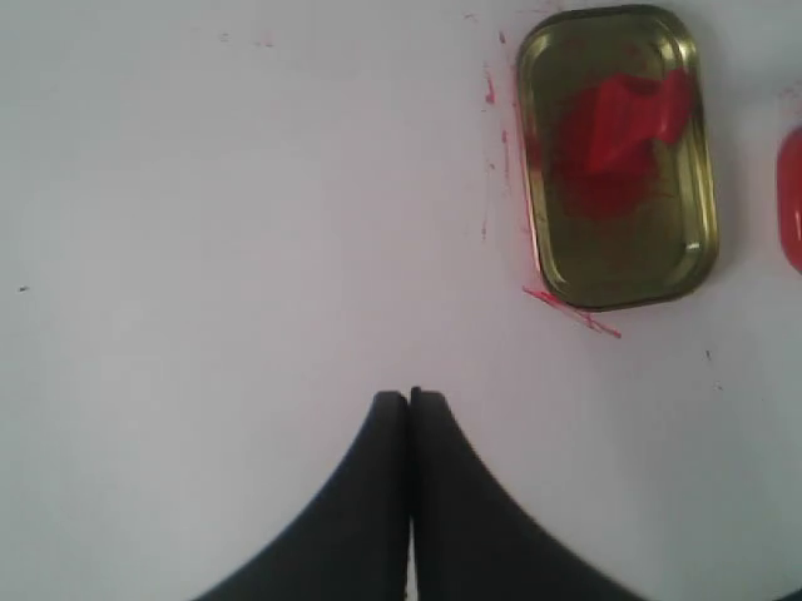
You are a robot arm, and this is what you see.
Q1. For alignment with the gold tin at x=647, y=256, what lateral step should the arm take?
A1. 11.3cm to the right

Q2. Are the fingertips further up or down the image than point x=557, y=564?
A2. up

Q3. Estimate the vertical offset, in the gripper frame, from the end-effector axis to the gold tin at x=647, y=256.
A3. 2.2cm down

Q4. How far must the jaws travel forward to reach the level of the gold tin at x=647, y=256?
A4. 17.0cm

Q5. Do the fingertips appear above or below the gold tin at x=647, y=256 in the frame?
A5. below

